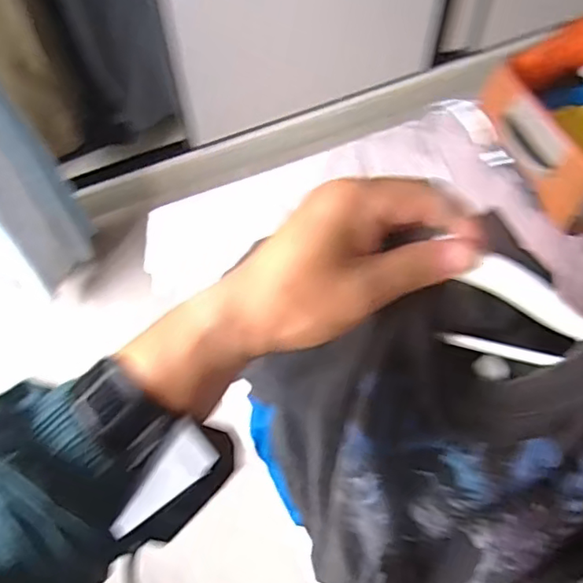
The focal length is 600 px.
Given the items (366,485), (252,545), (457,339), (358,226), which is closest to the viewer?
(358,226)

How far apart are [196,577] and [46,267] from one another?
2.880 ft

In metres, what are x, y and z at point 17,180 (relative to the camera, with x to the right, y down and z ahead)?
(-0.639, -0.257, 1.397)

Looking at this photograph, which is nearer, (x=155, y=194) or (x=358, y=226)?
(x=358, y=226)

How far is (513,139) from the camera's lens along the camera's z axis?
1257 mm

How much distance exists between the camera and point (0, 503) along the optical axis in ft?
0.926

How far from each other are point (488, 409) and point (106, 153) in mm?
1656

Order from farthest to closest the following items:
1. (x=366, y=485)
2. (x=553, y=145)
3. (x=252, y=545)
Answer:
(x=252, y=545) > (x=553, y=145) > (x=366, y=485)

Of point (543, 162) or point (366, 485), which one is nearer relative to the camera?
point (366, 485)

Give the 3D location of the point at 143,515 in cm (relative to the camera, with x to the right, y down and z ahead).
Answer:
(-7.2, 10.9, 28.4)

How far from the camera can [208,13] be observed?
154.1 cm

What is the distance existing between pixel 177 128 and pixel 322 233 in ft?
5.490

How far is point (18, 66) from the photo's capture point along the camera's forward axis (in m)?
1.491

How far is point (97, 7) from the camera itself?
1.541 m

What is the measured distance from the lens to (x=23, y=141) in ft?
4.500

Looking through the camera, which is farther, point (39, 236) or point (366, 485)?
point (39, 236)

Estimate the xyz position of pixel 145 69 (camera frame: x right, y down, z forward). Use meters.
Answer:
(-0.414, -0.621, 1.717)

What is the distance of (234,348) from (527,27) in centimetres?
206.7

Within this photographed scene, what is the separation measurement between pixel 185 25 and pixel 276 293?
4.677 ft

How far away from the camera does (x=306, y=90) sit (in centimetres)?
186.7

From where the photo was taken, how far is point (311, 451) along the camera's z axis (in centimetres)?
59.8

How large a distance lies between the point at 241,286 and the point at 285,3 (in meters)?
1.541

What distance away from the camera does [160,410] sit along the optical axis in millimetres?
297
